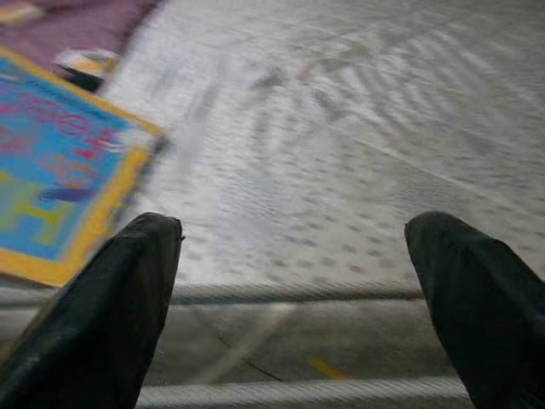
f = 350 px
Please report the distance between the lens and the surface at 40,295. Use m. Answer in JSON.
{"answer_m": 0.22}
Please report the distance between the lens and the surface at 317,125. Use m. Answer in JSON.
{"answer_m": 0.38}
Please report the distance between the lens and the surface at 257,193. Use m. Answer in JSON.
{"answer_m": 0.30}
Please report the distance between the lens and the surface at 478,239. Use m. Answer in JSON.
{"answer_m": 0.08}
